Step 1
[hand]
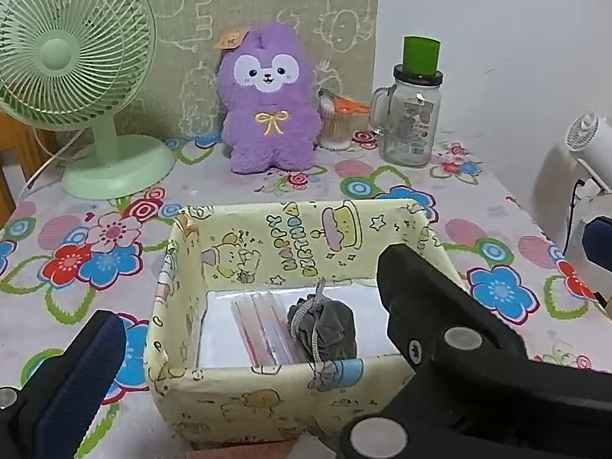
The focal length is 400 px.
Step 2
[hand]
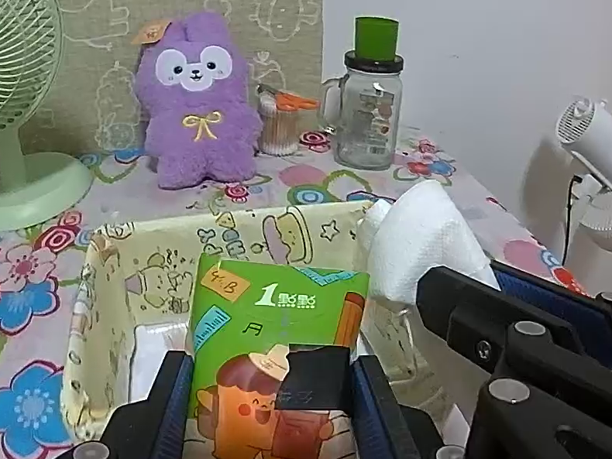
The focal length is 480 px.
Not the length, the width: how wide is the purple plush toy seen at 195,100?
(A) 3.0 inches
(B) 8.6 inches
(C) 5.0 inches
(C)
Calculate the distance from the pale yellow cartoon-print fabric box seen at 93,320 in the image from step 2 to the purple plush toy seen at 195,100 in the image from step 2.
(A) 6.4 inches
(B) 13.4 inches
(B)
